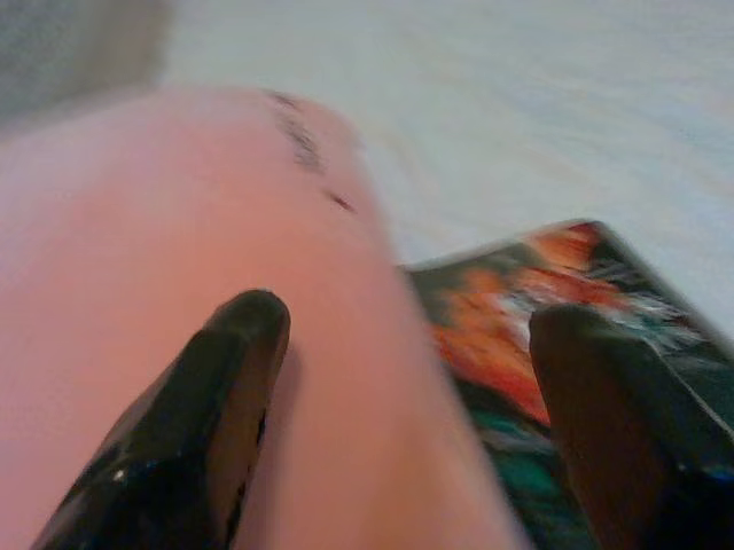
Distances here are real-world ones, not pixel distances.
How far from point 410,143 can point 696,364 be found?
25.6cm

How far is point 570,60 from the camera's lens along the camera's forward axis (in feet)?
1.455

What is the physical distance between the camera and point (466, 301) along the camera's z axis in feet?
0.823

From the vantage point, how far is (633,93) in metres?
0.387

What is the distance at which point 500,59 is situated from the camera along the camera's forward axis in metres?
0.467

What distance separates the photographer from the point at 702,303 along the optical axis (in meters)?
0.232

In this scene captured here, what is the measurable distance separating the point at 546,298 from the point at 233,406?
208 millimetres

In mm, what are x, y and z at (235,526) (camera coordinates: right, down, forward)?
(-21, 39, 71)

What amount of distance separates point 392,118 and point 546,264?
8.57 inches

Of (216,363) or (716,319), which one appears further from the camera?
(716,319)

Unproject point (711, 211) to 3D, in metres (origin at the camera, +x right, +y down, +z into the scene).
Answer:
(0.209, -0.039, 0.280)

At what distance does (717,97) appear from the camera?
0.365 metres

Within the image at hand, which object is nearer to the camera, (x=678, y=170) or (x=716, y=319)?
(x=716, y=319)

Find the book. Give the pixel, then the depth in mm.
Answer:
(491, 327), 236 mm

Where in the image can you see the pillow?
(172, 206)

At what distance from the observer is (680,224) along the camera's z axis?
0.275 meters

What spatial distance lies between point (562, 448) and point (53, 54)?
544 mm

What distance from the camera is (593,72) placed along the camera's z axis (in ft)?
1.377

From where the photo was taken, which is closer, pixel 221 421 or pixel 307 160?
pixel 221 421
